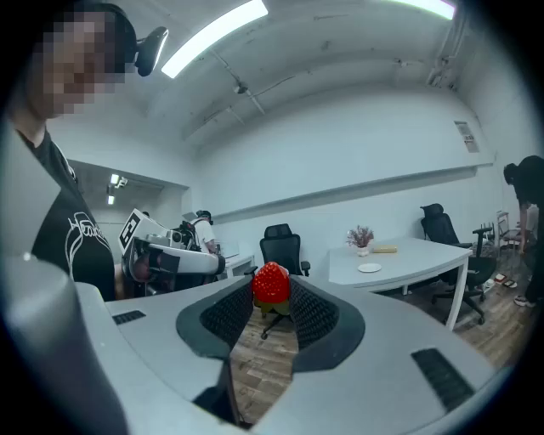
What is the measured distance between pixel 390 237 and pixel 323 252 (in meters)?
0.877

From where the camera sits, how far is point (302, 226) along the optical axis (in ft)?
5.525

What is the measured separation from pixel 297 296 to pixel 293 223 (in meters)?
1.669

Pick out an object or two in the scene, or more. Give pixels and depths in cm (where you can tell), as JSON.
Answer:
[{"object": "red strawberry", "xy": [269, 285], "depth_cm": 9.6}, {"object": "small plate", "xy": [368, 268], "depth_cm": 69.2}, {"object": "white counter", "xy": [417, 253]}]

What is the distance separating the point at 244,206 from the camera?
1898 mm

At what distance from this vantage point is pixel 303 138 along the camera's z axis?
159.3 centimetres

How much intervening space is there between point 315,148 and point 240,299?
1.812 m

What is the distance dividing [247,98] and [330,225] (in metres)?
2.166

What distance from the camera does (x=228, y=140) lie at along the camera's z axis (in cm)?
213.7

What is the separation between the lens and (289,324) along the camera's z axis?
115.1 centimetres

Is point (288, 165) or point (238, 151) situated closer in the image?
point (288, 165)

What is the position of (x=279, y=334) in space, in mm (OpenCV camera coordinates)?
(73, 1219, 1023)

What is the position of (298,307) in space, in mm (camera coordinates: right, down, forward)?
(20, 68, 81)

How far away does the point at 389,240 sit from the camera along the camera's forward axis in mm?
1172

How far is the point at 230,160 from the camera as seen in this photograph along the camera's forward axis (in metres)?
2.076

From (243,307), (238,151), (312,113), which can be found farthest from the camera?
(238,151)

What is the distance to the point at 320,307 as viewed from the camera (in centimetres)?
6.3

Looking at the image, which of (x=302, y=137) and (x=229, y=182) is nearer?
(x=302, y=137)
